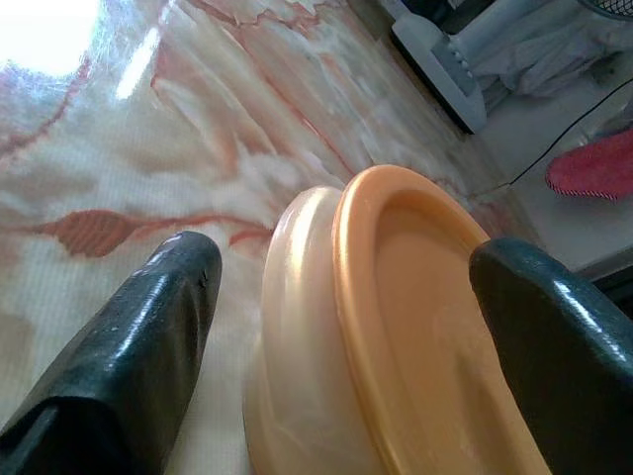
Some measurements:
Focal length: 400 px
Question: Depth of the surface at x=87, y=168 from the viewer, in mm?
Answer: Around 126 mm.

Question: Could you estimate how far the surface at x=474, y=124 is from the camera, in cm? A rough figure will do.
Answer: Looks like 62 cm.

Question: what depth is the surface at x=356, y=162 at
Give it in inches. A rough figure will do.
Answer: Around 11 in.

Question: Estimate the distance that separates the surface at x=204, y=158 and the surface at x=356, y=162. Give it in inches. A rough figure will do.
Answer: Roughly 5 in in a straight line.

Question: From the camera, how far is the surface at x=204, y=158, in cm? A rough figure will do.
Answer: Approximately 17 cm.

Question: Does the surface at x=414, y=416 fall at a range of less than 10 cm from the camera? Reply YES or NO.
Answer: YES

